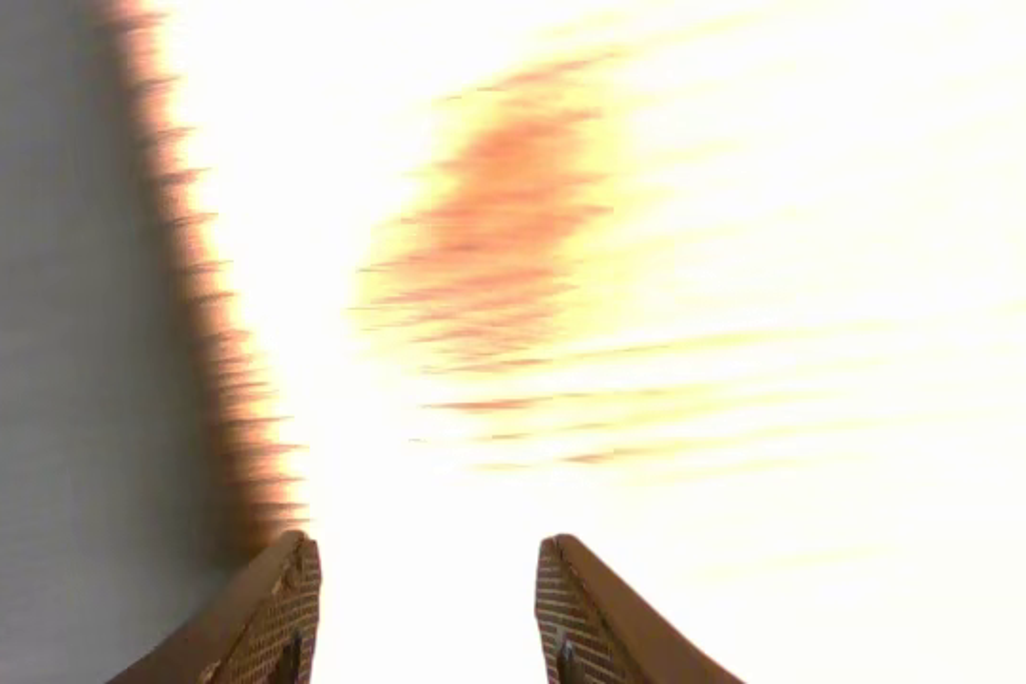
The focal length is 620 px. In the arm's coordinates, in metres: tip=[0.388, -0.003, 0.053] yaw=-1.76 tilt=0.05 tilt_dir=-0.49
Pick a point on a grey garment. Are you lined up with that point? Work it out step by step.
Grey garment: pixel (19, 567)
Where the gripper would land: (423, 391)
Gap right in the picture: about -0.113 m
Gap up in the picture: about -0.056 m
Picture right, in the arm's axes = (cos(yaw), sin(yaw)) = (cos(-1.76), sin(-1.76)) = (-0.188, -0.982)
Picture up, in the arm's axes = (-sin(yaw), cos(yaw)) = (0.982, -0.188)
Move = gap right * picture right + gap up * picture up = -0.113 * (-0.188, -0.982) + (-0.056) * (0.982, -0.188) = (-0.034, 0.121) m
Goal = tip + move = (0.388, -0.003) + (-0.034, 0.121) = (0.354, 0.118) m
Length of the move = sqrt((-0.034)^2 + 0.121^2) = 0.126 m
Lined up (within 0.02 m)? 0.126 >= 0.02, so no
